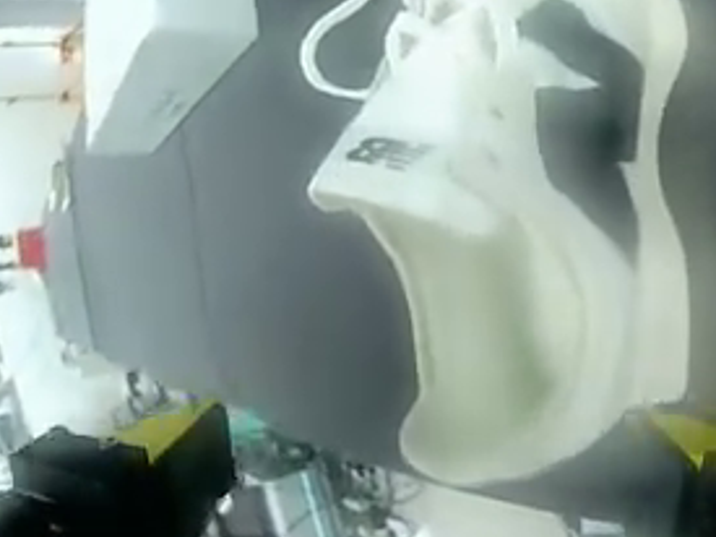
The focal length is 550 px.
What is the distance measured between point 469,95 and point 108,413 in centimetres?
455.1

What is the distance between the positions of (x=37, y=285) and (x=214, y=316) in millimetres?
3946

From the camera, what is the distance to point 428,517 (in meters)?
1.64

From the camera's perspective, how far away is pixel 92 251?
135.6 centimetres

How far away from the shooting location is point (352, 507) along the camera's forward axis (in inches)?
77.11

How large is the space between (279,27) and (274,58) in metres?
0.03

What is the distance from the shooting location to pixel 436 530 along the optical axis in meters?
1.62

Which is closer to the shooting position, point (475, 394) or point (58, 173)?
point (475, 394)

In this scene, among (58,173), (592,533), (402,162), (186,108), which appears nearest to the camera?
(402,162)

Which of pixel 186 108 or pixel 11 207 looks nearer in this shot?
pixel 186 108

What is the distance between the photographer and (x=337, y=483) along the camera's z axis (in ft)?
6.46

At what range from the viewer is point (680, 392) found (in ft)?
0.69

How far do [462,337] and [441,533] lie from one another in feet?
5.45

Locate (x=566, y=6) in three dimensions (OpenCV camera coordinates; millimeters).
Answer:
(71, -91, 166)

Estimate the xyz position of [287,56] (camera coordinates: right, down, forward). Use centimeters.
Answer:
(-6.1, -17.1, 42.5)

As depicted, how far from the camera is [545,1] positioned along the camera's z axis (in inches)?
6.57

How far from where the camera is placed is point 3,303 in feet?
12.02

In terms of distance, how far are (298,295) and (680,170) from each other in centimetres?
33.3

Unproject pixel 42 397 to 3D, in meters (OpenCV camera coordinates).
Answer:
(-2.506, 1.058, 3.764)

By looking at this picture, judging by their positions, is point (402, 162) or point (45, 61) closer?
point (402, 162)

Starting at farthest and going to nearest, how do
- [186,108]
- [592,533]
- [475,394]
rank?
1. [592,533]
2. [186,108]
3. [475,394]

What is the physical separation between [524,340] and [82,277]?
1731 mm

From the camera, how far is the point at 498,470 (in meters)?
0.18
